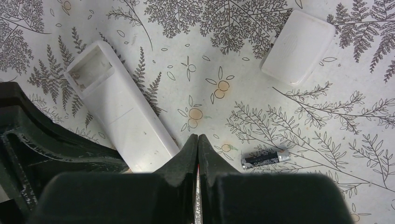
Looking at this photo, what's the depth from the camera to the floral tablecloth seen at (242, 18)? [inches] ~6.1 inches
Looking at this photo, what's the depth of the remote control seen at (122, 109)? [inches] ~7.2 inches
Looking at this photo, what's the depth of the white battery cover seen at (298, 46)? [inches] ~5.8 inches
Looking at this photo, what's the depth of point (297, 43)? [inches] ~5.8 inches
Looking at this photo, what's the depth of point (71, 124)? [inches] ~8.8 inches
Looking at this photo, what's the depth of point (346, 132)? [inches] ~6.4 inches
